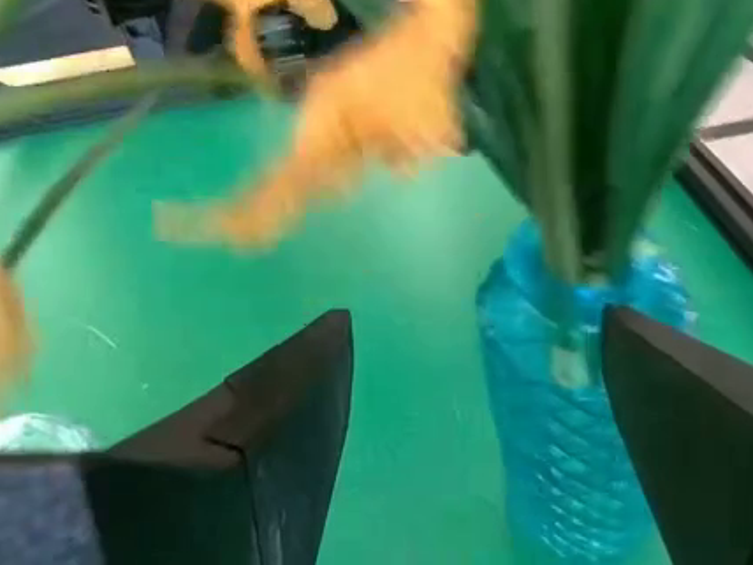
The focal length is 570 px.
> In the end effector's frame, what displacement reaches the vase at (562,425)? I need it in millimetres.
right: 26; down: 36; forward: 22
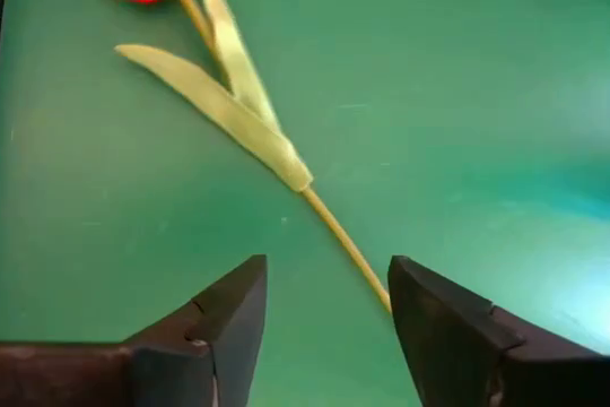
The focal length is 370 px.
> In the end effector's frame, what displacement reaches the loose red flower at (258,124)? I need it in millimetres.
left: 23; up: 33; forward: 82
